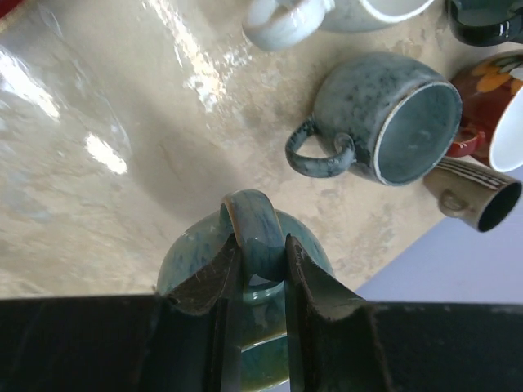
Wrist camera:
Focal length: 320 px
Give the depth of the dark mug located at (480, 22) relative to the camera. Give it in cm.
23.8 cm
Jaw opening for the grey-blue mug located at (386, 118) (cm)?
10.8 cm
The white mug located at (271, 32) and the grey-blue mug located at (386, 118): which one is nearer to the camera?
the white mug
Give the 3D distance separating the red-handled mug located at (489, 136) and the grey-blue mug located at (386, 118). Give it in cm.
14.3 cm
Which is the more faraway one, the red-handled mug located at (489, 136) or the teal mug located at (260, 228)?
the red-handled mug
